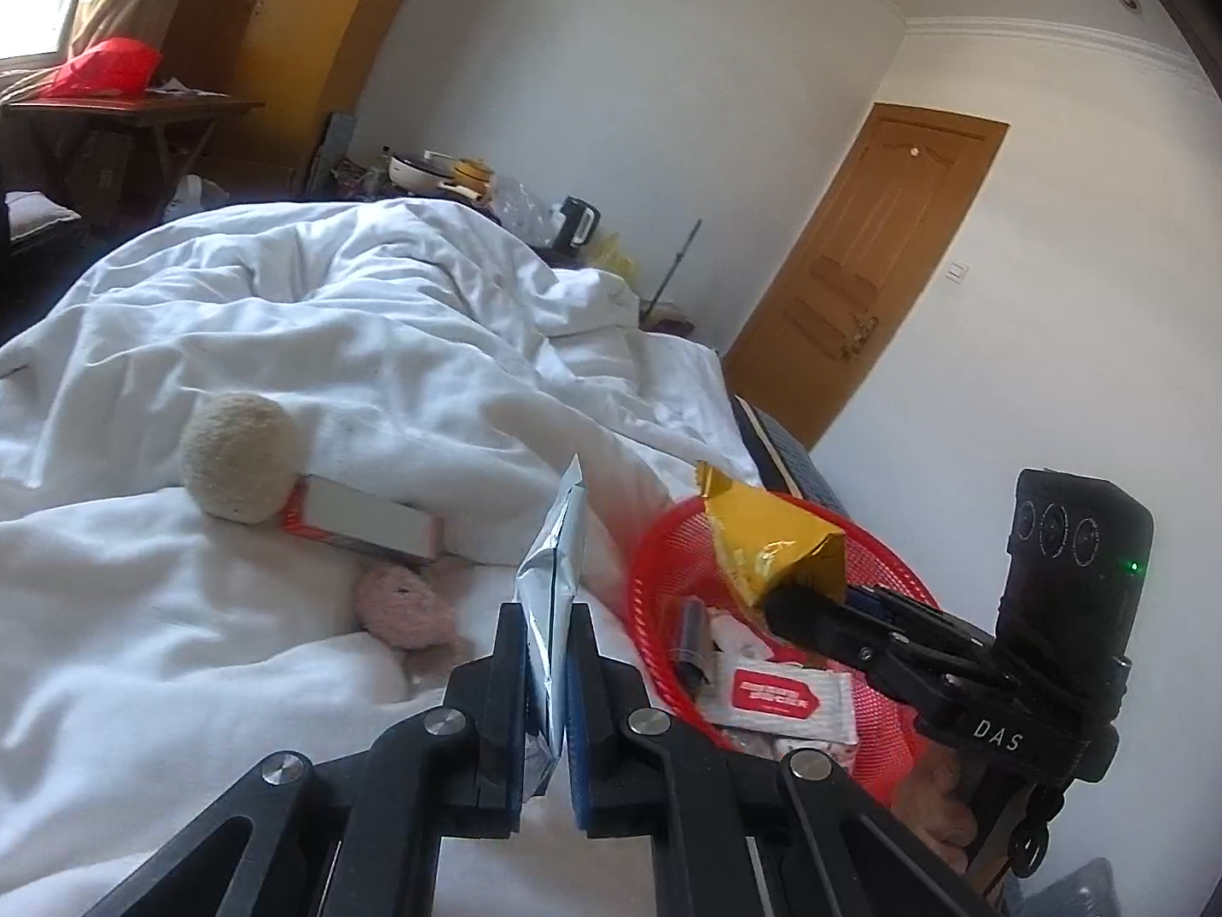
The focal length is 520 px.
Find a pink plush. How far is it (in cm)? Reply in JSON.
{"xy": [398, 607], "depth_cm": 25.6}
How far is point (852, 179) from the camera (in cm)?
196.7
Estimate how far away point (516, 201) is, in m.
1.916
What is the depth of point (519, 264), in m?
0.816
